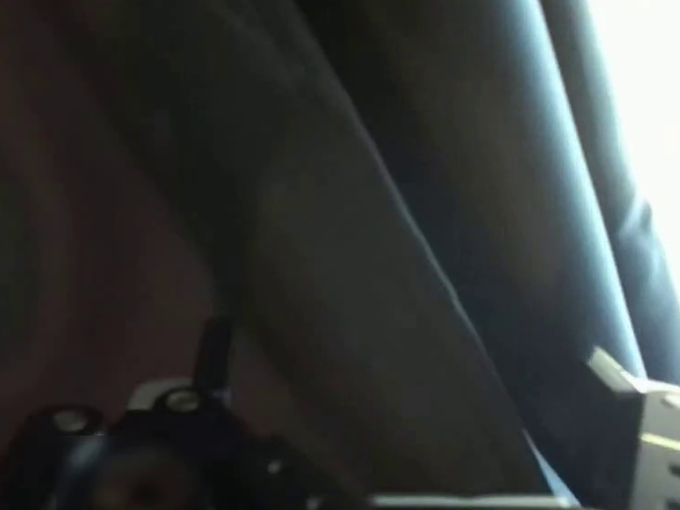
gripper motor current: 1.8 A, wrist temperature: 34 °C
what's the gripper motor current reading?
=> 1.8 A
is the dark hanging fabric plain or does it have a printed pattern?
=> plain, with long folds
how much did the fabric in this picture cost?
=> i can't tell the price of the fabric from a photo.
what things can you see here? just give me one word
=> fabric
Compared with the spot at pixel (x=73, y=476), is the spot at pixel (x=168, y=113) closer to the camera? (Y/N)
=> N
